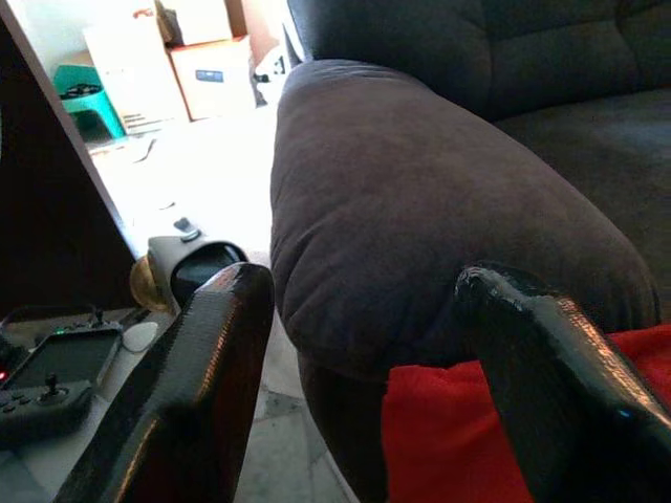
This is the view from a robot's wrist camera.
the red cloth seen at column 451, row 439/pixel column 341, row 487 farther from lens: Pixel column 341, row 487.
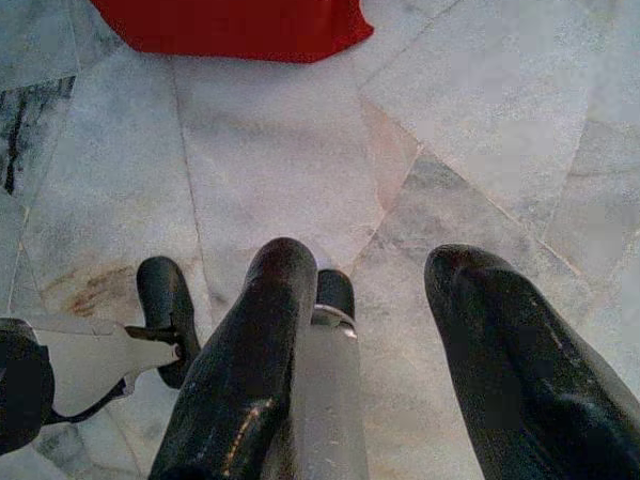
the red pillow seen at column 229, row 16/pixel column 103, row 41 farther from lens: Pixel column 103, row 41.
